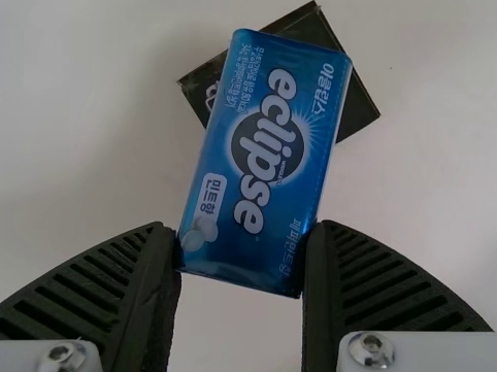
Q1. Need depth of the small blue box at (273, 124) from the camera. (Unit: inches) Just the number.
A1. 4.6

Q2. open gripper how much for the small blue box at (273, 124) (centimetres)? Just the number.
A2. 3.7

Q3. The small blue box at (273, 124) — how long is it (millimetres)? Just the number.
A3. 73

